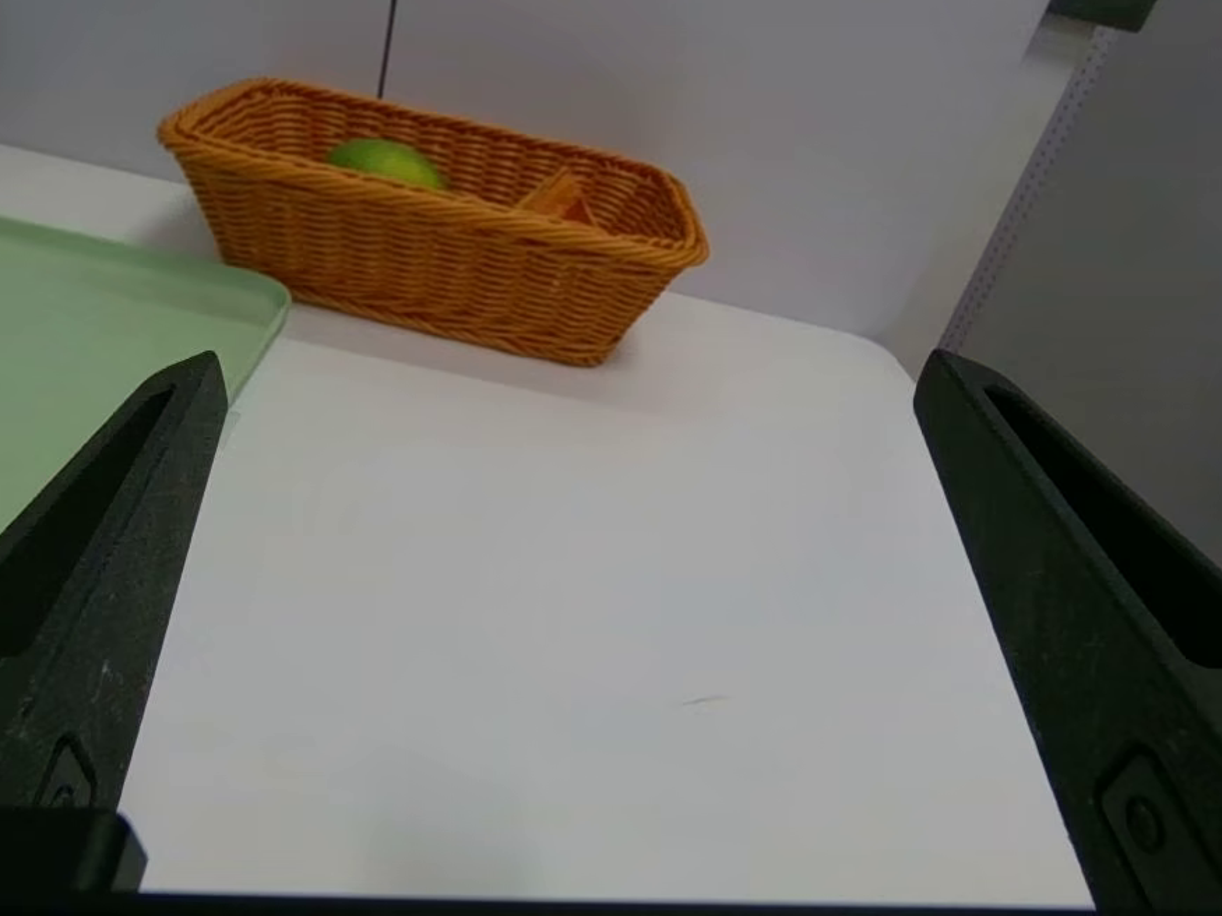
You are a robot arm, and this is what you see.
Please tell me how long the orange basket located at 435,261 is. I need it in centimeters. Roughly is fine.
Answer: 25 centimeters.
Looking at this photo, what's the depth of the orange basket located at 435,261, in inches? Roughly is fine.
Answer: It's about 19 inches away.
